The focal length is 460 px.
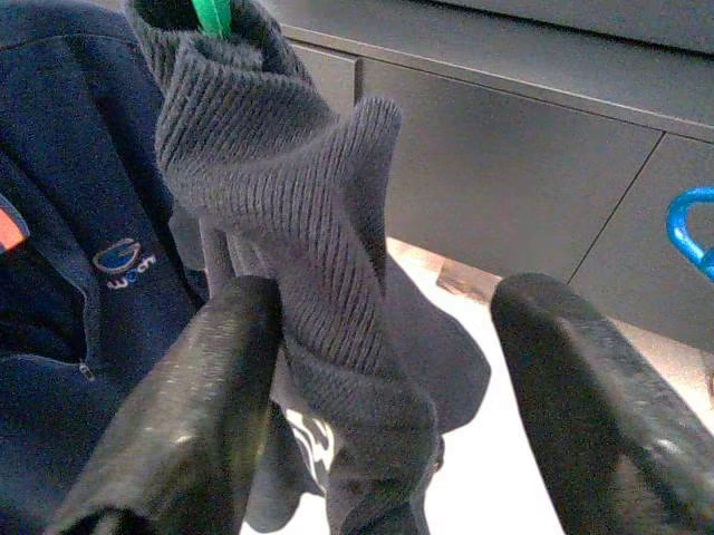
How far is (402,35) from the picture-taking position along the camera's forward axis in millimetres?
553

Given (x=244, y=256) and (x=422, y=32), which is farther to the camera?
(x=422, y=32)

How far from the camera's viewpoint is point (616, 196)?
523 millimetres

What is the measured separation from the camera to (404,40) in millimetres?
542

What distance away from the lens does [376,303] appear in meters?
0.082

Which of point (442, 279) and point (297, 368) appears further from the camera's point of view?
point (442, 279)

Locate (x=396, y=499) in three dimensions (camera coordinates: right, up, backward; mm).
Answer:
(9, -56, -108)

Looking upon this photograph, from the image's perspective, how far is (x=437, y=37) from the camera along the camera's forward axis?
54.9 centimetres

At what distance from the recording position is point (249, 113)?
7.6 cm

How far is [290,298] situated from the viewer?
0.082m

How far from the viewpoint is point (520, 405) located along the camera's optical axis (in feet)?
0.292

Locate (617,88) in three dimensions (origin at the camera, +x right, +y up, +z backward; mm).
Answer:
(273, 189, -470)

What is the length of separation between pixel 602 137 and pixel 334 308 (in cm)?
50.7

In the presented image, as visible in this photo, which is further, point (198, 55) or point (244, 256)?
point (244, 256)

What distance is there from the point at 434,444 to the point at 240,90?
0.280 feet

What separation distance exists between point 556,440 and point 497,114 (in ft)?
1.681

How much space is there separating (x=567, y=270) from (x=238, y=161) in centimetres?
64.7

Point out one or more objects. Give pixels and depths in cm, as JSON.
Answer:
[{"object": "dark grey knitted garment", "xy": [324, 279], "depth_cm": 8.0}]
